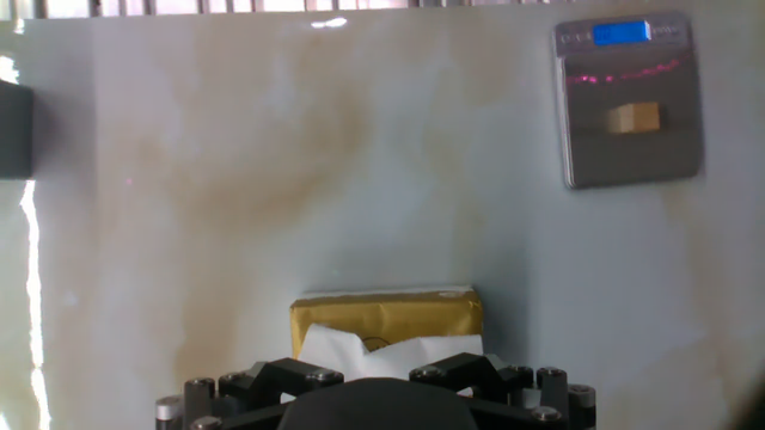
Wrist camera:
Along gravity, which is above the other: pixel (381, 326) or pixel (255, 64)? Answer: It's pixel (381, 326).
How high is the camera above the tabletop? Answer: The camera is at 40.2 cm.
